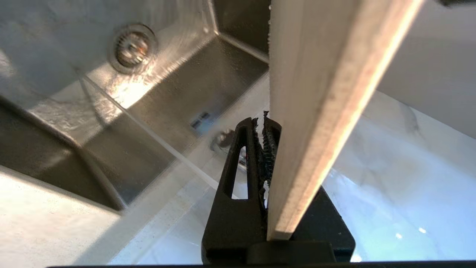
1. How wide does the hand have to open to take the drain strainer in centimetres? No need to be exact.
12
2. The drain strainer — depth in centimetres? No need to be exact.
52
